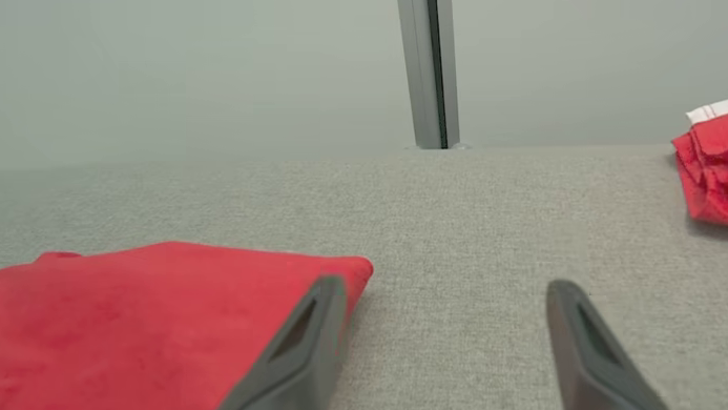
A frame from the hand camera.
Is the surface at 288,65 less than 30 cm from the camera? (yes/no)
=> No.
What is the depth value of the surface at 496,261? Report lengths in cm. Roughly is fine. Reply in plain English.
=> The camera sees the surface at 496,261 at a depth of 27 cm.
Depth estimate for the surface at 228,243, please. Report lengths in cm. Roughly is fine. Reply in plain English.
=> From where the picture was taken, the surface at 228,243 is about 33 cm away.
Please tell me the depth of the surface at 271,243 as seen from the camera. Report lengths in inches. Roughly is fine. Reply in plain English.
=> The distance between the lens and the surface at 271,243 is 13 in.
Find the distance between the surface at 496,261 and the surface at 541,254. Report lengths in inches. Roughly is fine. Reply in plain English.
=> The Euclidean distance from the surface at 496,261 to the surface at 541,254 measures 1 in.
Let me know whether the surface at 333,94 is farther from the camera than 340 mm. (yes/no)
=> Yes.
